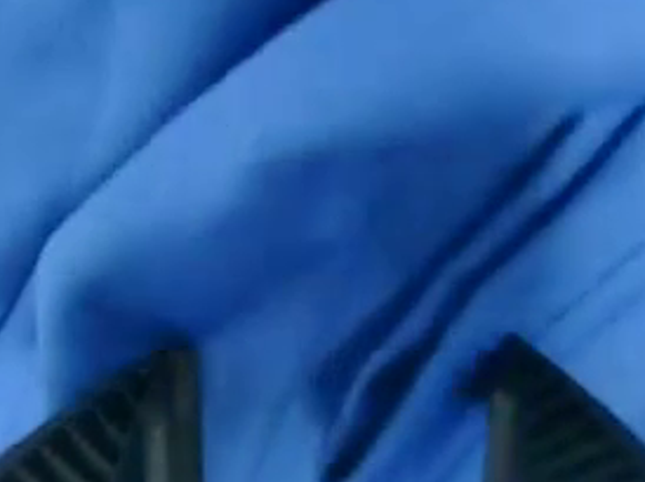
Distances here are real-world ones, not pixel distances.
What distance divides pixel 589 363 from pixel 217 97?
5.4 centimetres

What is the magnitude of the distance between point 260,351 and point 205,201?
0.074ft

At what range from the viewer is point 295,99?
11.3 centimetres

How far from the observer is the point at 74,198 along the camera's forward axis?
0.123 meters

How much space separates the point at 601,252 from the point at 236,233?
4.2 cm

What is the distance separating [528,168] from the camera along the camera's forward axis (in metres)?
0.122

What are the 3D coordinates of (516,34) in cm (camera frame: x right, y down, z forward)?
(2.1, -2.2, 11.4)

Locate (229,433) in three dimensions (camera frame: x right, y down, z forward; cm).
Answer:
(-1.1, 2.4, 13.2)

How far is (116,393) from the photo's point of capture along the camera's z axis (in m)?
0.120

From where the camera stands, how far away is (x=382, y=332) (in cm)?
12.8

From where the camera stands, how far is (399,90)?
11.5 cm

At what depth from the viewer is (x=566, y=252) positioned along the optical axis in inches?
4.89

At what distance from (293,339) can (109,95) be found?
3.6cm

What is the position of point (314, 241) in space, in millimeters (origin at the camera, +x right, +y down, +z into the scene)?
(-1, 0, 124)

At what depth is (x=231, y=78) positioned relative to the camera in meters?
0.113

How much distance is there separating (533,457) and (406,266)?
27mm

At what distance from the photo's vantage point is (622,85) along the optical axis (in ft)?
0.388
